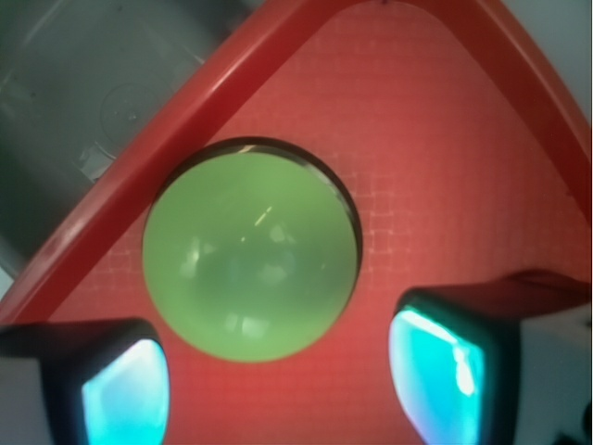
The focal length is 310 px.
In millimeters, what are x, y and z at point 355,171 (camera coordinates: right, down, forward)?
(31, -23, 128)

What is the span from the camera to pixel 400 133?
0.13 m

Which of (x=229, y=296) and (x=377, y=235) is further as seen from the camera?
(x=377, y=235)

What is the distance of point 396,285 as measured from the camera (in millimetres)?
135

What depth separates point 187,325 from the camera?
9.9 cm

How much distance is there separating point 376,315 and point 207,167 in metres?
0.10

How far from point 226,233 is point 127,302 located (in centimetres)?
6.9

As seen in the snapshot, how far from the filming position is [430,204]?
13.1 centimetres

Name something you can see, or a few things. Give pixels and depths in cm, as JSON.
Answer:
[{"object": "green button", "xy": [250, 259], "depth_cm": 9.7}]

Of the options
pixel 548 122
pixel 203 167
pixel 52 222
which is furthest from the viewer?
pixel 52 222

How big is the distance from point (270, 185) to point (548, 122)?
12.6cm

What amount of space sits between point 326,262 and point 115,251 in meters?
0.09

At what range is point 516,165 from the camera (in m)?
0.13

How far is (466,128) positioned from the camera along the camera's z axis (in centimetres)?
12.7

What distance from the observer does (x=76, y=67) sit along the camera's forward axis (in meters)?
0.18

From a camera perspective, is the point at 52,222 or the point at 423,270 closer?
the point at 423,270

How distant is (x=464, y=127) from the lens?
12.7 centimetres

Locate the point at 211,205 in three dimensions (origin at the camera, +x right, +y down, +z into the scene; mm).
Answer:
(-22, -7, 96)
